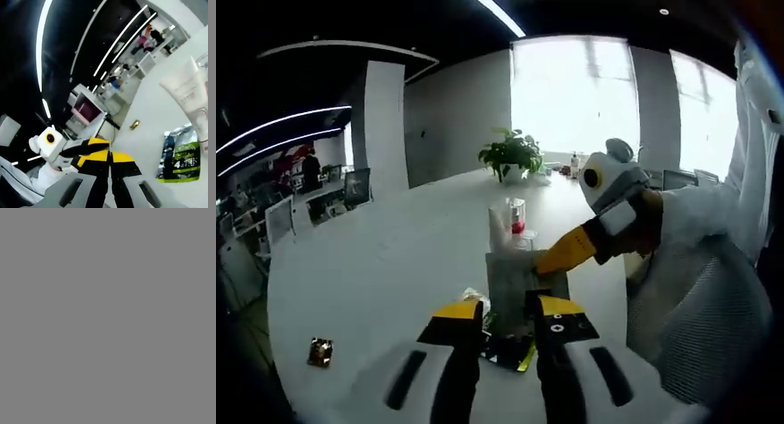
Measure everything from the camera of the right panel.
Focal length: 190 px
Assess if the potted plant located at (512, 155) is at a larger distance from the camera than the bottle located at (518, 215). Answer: yes
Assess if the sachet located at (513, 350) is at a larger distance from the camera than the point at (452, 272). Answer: no
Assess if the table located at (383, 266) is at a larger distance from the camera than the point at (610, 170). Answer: yes
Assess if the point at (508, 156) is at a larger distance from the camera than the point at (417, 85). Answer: no
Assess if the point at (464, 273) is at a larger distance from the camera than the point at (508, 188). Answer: no
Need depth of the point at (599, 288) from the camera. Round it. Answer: Maybe 31 centimetres.
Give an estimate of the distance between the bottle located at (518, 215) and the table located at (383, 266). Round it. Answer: Roughly 35 centimetres in a straight line.
